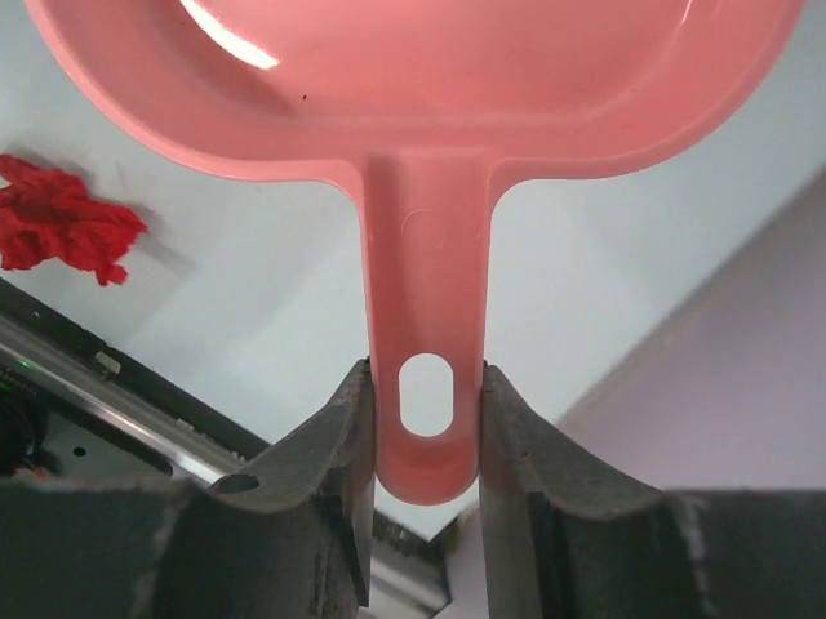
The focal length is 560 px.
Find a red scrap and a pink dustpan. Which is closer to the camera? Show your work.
Red scrap: pixel (50, 222), depth ~ 25.0 cm
Pink dustpan: pixel (422, 102), depth ~ 13.0 cm
Compare the depths: 13.0 < 25.0
Closer to the camera: pink dustpan
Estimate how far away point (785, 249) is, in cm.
33.8
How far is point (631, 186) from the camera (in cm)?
30.9
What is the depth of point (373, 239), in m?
0.114
